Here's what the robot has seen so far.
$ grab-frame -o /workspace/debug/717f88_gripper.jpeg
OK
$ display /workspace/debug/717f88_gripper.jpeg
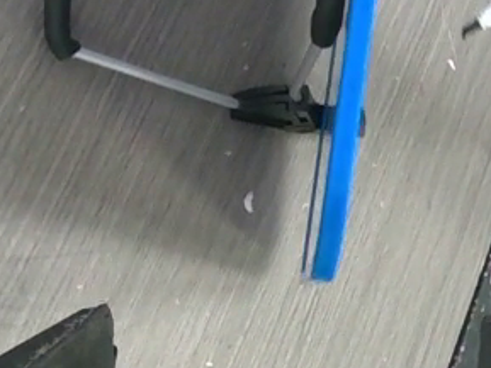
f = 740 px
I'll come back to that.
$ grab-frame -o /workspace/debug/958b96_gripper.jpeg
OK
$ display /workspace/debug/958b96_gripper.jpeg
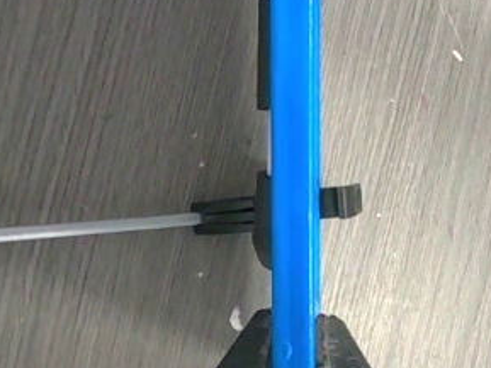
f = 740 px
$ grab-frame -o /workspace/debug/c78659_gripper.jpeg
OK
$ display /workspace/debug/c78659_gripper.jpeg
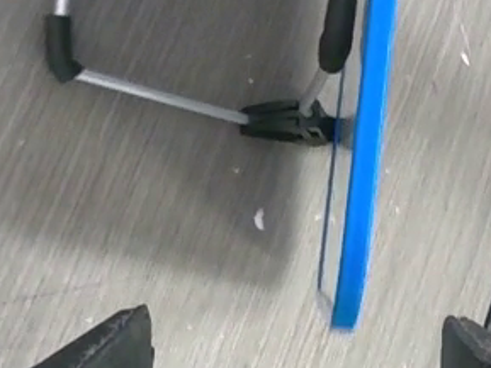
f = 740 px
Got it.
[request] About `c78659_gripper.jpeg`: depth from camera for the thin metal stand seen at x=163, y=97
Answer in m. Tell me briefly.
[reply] It's roughly 0.33 meters from the lens.
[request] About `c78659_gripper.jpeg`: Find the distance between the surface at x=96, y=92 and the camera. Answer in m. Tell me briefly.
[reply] Around 0.32 meters.
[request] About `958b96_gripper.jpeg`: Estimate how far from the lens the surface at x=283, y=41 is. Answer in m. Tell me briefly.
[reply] The surface at x=283, y=41 sits about 0.09 meters away.
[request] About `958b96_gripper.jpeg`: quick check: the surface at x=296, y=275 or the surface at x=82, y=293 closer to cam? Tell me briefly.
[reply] The surface at x=296, y=275, by the look of it.
